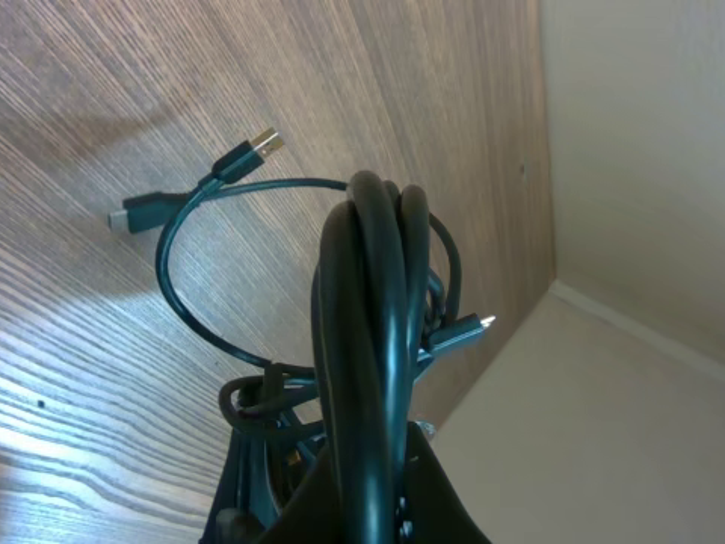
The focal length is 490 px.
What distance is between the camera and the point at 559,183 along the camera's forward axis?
2.420 feet

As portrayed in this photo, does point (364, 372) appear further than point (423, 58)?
No

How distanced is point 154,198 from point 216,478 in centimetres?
31.4

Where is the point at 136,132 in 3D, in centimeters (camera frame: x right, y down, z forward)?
(-13.9, -8.6, 30.6)

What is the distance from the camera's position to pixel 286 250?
1.426 feet

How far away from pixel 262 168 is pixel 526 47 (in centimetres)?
35.9

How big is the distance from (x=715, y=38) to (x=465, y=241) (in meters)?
0.331

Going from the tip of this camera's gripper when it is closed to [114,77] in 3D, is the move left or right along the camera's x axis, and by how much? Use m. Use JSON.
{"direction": "left", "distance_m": 0.145}

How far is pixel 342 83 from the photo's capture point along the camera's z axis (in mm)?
397

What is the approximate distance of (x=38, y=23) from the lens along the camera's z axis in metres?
0.252

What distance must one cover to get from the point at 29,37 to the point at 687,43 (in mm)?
530

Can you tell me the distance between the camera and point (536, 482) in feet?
2.586

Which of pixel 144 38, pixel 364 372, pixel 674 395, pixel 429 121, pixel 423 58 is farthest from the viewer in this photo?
pixel 674 395

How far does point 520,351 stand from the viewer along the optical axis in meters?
0.916

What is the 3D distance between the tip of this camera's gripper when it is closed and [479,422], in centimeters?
83.6

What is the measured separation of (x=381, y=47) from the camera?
40.7 cm

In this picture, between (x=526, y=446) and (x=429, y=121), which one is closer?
(x=429, y=121)

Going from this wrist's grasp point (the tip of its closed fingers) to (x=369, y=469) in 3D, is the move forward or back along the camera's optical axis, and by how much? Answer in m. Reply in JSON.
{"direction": "back", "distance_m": 0.031}

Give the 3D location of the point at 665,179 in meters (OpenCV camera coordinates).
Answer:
(0.379, -0.116, 0.595)

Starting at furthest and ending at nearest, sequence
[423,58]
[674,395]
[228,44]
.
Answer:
[674,395]
[423,58]
[228,44]

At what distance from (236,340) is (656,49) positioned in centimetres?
50.1

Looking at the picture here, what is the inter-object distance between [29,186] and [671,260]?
0.767 metres

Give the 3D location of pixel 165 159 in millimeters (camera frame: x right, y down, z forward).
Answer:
(-129, -74, 326)

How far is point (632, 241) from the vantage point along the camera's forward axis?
72.7 centimetres

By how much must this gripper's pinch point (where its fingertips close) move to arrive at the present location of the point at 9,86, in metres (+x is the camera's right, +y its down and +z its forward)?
(-0.183, -0.129, 0.160)

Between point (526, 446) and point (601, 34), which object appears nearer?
point (601, 34)

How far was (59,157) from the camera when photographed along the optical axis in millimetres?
284
